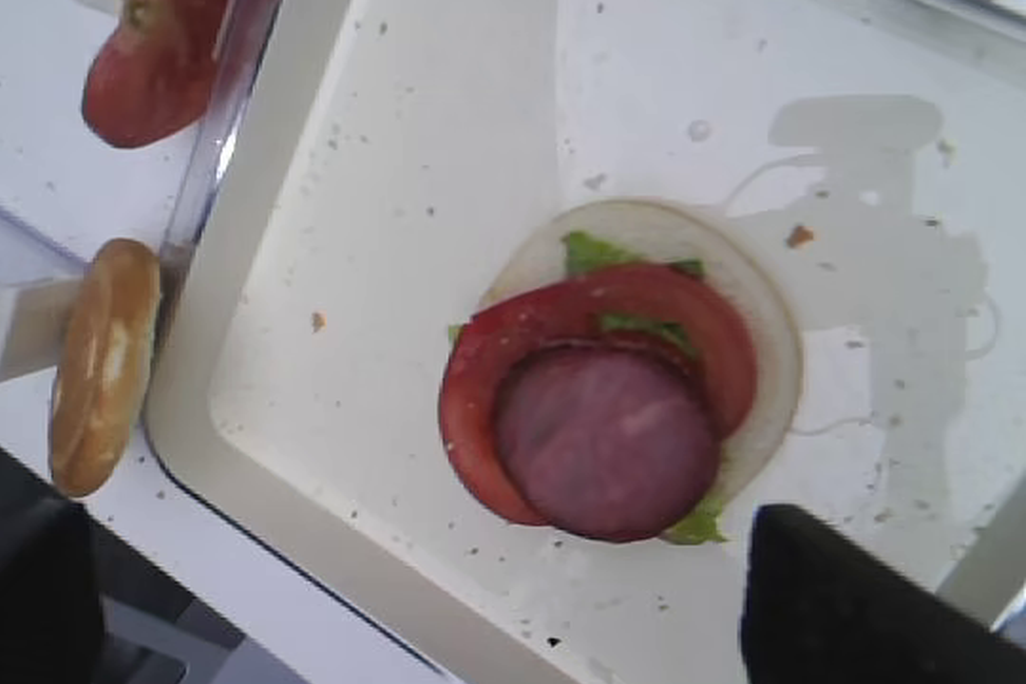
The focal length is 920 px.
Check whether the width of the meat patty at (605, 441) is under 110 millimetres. yes
